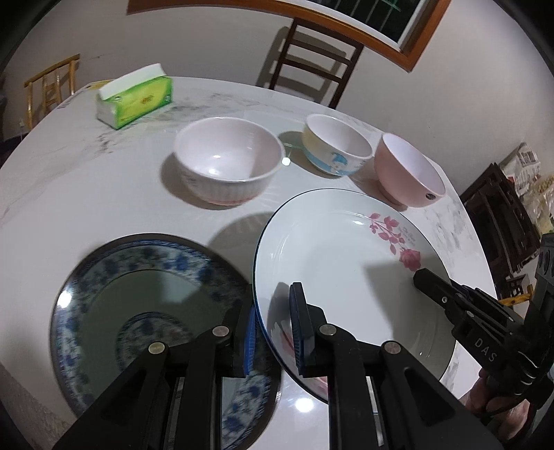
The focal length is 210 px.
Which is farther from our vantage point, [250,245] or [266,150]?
[266,150]

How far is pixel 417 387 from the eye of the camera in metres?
0.05

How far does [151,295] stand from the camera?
0.15m

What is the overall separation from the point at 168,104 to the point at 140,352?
420 millimetres

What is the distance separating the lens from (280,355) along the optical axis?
3.60 inches

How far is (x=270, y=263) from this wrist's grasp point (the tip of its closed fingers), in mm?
17

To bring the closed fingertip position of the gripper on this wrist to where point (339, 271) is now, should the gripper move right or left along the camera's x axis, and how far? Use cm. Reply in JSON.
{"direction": "right", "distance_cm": 4.9}

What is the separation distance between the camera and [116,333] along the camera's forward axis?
123mm

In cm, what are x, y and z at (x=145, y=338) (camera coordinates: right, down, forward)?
(-10.5, 8.3, 13.3)

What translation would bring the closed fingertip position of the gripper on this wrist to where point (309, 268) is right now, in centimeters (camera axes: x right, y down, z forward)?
(2.4, -1.1, 2.0)

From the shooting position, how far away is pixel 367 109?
1.01 m

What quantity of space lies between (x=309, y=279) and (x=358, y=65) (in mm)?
1187

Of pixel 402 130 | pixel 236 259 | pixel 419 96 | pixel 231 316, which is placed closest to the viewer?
pixel 231 316

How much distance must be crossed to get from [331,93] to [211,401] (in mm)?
1260

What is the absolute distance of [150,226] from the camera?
0.19 m

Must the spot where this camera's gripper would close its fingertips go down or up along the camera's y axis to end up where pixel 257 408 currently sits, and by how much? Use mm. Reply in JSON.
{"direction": "down", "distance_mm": 89}

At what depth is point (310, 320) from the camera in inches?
3.34

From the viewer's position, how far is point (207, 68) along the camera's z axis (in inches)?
31.02

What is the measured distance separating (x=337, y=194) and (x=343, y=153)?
0.377 ft

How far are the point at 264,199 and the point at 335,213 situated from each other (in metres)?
0.10

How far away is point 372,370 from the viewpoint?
0.204 ft

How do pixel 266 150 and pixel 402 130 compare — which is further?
pixel 402 130

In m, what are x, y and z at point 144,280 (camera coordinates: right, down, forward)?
(-0.109, 0.037, 0.151)

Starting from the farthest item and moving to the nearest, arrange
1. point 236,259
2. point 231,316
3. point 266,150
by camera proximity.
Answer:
point 266,150
point 236,259
point 231,316

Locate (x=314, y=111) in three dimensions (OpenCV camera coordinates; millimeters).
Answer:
(95, -307, 459)

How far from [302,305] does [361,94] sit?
1.26 m

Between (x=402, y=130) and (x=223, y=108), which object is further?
(x=402, y=130)
